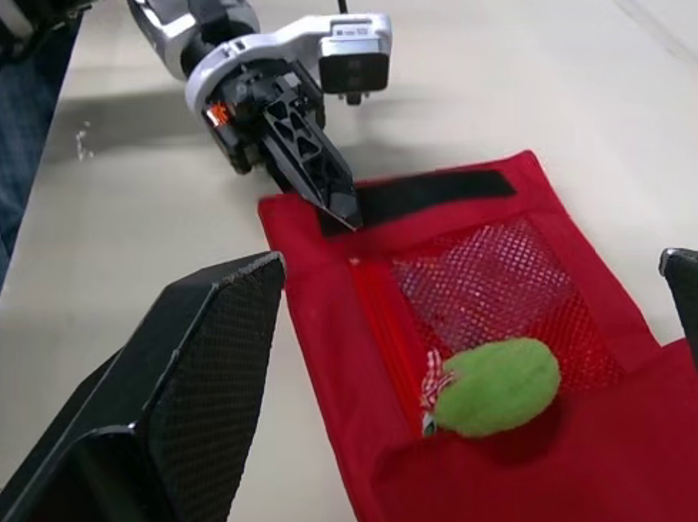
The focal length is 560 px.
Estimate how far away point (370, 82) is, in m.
0.34
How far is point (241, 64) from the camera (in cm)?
30.3
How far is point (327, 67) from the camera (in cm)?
32.2
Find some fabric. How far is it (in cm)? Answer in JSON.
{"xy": [2, 131], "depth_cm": 69.2}
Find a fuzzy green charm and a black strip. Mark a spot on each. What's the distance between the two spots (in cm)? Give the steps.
Fuzzy green charm: pixel (506, 381), depth ≈ 22.6 cm
Black strip: pixel (391, 200), depth ≈ 33.4 cm
Gap in the image plane ≈ 9.6 cm
Depth gap = 33.4 - 22.6 = 10.8 cm
Straight-line distance = sqrt(gap in the image plane^2 + depth gap^2) = sqrt(9.6^2 + 10.8^2) = 14.4 cm
